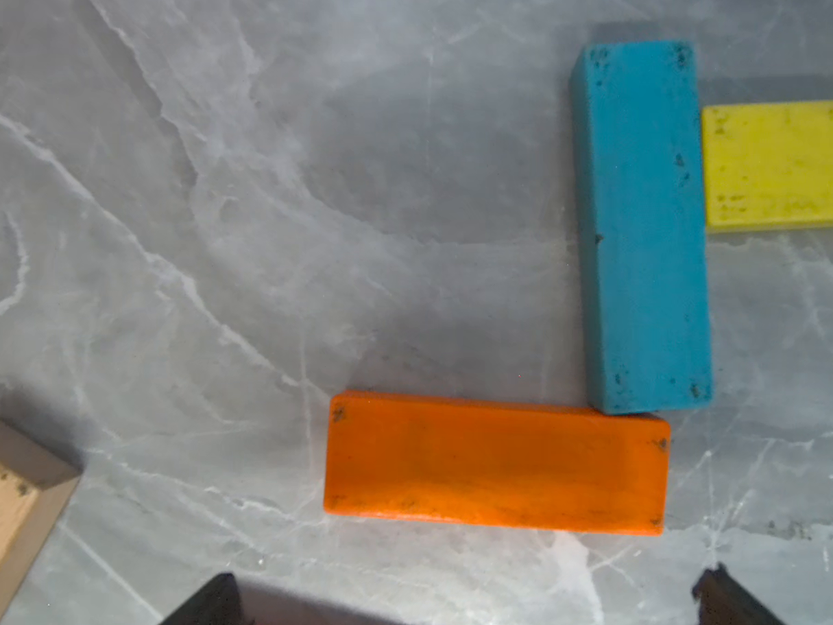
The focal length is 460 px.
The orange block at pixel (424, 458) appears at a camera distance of 12 centimeters.
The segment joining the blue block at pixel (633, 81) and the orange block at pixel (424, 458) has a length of 11 centimeters.
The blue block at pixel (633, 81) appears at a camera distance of 12 centimeters.
